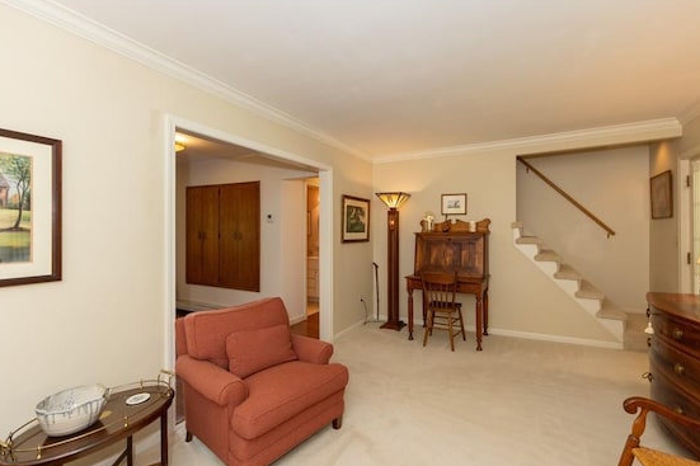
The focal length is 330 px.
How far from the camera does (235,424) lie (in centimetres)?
175

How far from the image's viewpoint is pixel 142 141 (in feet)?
7.20

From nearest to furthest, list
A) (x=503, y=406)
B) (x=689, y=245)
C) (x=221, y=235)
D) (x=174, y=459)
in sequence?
(x=174, y=459) < (x=503, y=406) < (x=689, y=245) < (x=221, y=235)

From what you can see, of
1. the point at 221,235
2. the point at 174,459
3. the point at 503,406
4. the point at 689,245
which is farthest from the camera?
the point at 221,235

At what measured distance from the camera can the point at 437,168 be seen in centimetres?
466

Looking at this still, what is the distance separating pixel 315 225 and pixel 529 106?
15.9 feet

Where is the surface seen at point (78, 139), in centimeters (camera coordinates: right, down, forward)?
(-146, -51, 192)

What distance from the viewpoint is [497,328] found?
14.0ft

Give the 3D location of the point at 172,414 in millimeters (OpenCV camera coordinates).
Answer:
(-1195, 1236, 2328)

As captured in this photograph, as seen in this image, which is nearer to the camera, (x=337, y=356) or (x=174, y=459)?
(x=174, y=459)

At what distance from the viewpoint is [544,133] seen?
379 cm

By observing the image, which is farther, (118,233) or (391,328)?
(391,328)

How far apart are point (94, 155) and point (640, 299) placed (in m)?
6.09

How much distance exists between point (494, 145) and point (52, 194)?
4.28 m

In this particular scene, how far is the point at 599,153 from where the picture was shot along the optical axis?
181 inches

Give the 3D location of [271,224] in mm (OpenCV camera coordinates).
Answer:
(-1157, -127, 5088)

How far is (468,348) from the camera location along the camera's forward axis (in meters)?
3.77

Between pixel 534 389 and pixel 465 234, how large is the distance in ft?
6.56

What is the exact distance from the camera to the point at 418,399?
2.64m

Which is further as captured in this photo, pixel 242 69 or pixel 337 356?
pixel 337 356

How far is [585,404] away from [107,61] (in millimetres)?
4017

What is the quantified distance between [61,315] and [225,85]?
6.07 feet

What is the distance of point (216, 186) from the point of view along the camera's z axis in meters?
5.68
